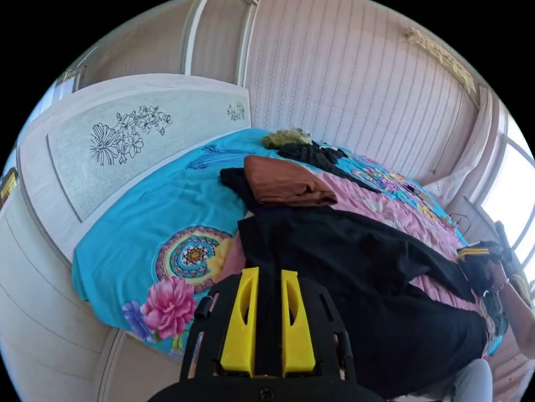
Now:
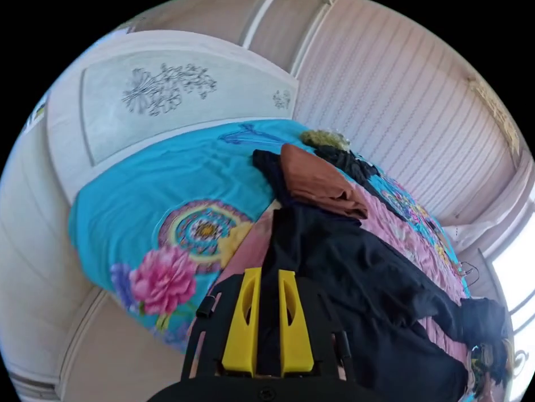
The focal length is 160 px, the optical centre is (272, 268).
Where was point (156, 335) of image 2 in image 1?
[174, 354]
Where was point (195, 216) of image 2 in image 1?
[183, 245]
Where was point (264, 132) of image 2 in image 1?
[227, 148]
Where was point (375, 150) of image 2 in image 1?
[337, 133]
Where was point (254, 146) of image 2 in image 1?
[220, 166]
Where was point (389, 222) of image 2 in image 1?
[363, 199]
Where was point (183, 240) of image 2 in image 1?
[177, 268]
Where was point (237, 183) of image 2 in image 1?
[212, 206]
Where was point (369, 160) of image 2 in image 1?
[334, 145]
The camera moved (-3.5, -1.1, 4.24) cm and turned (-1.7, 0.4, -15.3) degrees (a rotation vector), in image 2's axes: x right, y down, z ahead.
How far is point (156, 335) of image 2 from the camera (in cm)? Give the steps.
Match in image 1: (174, 354)
Lens distortion: too large to triangulate
Estimated depth ~ 25.6 cm
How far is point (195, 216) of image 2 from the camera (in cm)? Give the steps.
Match in image 1: (183, 245)
Lens distortion: too large to triangulate
Estimated depth ~ 33.3 cm
